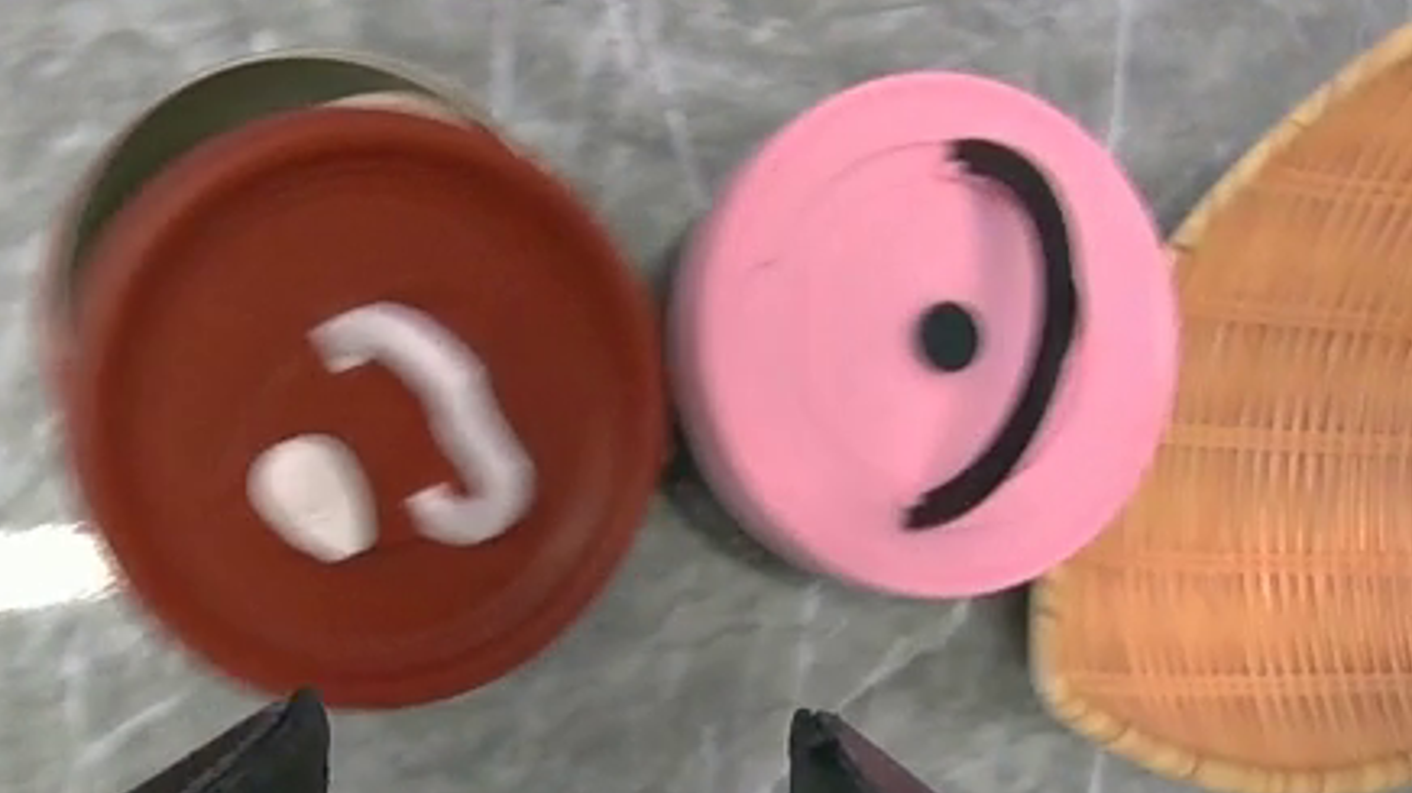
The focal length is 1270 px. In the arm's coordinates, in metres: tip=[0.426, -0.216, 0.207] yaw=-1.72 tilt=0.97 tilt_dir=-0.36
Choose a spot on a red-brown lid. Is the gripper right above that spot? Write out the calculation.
Red-brown lid: pixel (354, 296)
Going straight down, the gripper lands at: (419, 700)
Offset right in the image ≈ -0.016 m
Offset up in the image ≈ 0.074 m
Image right, in the arm's axes = (cos(yaw), sin(yaw)) = (cos(-1.72), sin(-1.72)) = (-0.149, -0.989)
Image up, in the arm's axes = (-sin(yaw), cos(yaw)) = (0.989, -0.149)
Move = offset right * image right + offset up * image up = -0.016 * (-0.149, -0.989) + 0.074 * (0.989, -0.149) = (0.076, 0.005) m
Target = tip + move = (0.426, -0.216) + (0.076, 0.005) = (0.502, -0.211) m
Length of the move = sqrt(0.076^2 + 0.005^2) = 0.076 m
Lined up (within 0.02 m)? 0.076 >= 0.02, so no
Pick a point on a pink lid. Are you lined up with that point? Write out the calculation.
Pink lid: pixel (921, 299)
Going straight down, the gripper lands at: (419, 700)
Offset right in the image ≈ 0.116 m
Offset up in the image ≈ 0.093 m
Image right, in the arm's axes = (cos(yaw), sin(yaw)) = (cos(-1.72), sin(-1.72)) = (-0.149, -0.989)
Image up, in the arm's axes = (-sin(yaw), cos(yaw)) = (0.989, -0.149)
Move = offset right * image right + offset up * image up = 0.116 * (-0.149, -0.989) + 0.093 * (0.989, -0.149) = (0.075, -0.129) m
Target = tip + move = (0.426, -0.216) + (0.075, -0.129) = (0.501, -0.345) m
Length of the move = sqrt(0.075^2 + (-0.129)^2) = 0.149 m
Lined up (within 0.02 m)? 0.149 >= 0.02, so no
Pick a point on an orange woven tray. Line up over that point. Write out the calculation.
Orange woven tray: pixel (1355, 590)
Going straight down, the gripper lands at: (419, 700)
Offset right in the image ≈ 0.316 m
Offset up in the image ≈ 0.033 m
Image right, in the arm's axes = (cos(yaw), sin(yaw)) = (cos(-1.72), sin(-1.72)) = (-0.149, -0.989)
Image up, in the arm's axes = (-sin(yaw), cos(yaw)) = (0.989, -0.149)
Move = offset right * image right + offset up * image up = 0.316 * (-0.149, -0.989) + 0.033 * (0.989, -0.149) = (-0.014, -0.317) m
Target = tip + move = (0.426, -0.216) + (-0.014, -0.317) = (0.412, -0.533) m
Length of the move = sqrt((-0.014)^2 + (-0.317)^2) = 0.317 m
Lined up before the move (within 0.02 m)? 0.317 >= 0.02, so no
